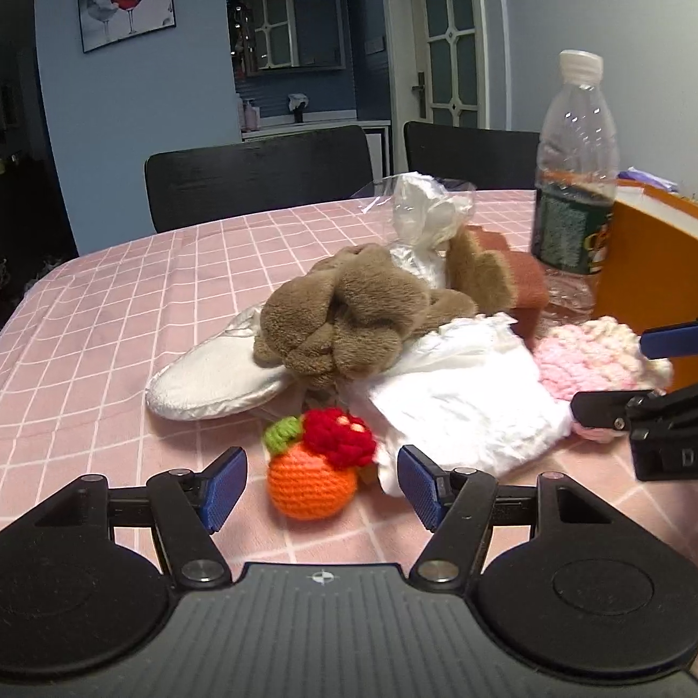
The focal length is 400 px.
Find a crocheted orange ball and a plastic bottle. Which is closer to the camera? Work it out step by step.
Crocheted orange ball: pixel (306, 488), depth ≈ 16.0 cm
Plastic bottle: pixel (577, 151), depth ≈ 19.5 cm
Depths: 16.0 < 19.5
Closer to the camera: crocheted orange ball
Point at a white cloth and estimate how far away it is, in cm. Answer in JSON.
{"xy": [464, 396], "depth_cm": 17.6}
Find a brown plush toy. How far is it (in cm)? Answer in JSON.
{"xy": [339, 321], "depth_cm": 17.9}
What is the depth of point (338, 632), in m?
0.045
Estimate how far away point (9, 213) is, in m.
2.074
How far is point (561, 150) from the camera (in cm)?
20.2
